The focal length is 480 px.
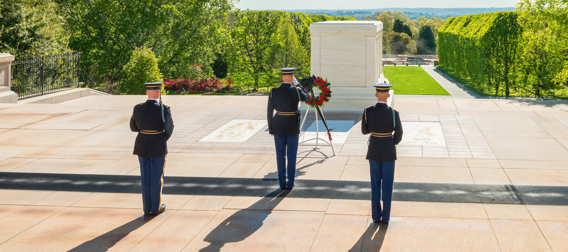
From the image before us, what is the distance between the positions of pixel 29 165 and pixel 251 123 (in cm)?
525

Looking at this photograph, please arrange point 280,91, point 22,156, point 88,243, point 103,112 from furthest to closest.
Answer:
point 103,112 → point 22,156 → point 280,91 → point 88,243

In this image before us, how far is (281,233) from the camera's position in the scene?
16.6 feet

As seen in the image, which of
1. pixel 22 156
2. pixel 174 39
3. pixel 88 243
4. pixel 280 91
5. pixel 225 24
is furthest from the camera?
pixel 225 24

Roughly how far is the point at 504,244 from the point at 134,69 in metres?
23.9

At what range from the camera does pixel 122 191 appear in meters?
6.60

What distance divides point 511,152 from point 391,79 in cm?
3758

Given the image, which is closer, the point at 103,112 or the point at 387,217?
the point at 387,217

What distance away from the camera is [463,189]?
6.51 metres

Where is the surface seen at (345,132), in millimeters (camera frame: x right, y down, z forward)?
(1375, 137, 10641)

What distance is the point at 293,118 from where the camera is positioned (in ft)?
21.3

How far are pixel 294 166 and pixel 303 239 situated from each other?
1781mm

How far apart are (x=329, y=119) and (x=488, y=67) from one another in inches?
917

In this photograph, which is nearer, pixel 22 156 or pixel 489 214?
pixel 489 214

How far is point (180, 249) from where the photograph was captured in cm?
468

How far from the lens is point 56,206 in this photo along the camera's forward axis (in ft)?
19.7

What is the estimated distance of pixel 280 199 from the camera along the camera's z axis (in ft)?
20.3

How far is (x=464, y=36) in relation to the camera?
3994 cm

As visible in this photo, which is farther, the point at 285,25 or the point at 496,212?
the point at 285,25

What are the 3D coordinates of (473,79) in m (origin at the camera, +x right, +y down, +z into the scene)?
(14.82, -3.61, 37.28)

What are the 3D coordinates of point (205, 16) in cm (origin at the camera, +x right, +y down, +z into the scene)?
(-603, -843, 3659)

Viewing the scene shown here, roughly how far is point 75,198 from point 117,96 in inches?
445

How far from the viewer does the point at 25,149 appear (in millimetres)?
9227
